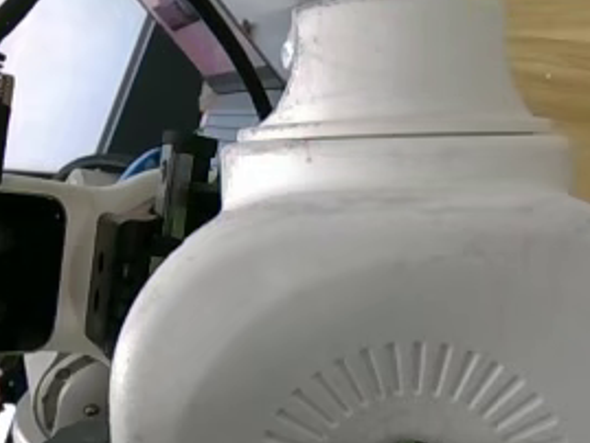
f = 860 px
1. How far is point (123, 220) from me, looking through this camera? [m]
0.234 meters.
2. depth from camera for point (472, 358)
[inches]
2.9 inches.
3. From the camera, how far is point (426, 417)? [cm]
7.4 centimeters.
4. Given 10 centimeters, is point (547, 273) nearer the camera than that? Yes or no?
Yes.
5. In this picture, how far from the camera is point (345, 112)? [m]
0.083 meters.
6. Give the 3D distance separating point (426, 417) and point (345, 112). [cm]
2.9 centimeters.
